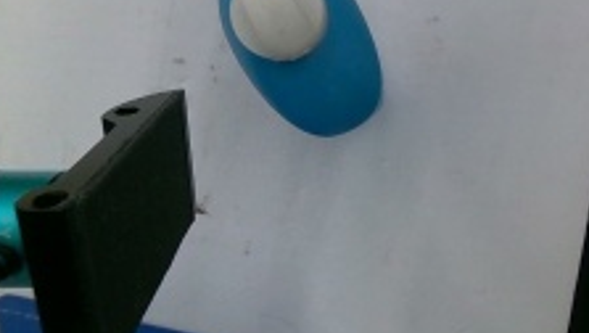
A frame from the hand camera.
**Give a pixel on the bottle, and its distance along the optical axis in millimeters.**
<305, 40>, 194 millimetres

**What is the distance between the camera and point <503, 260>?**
377 millimetres

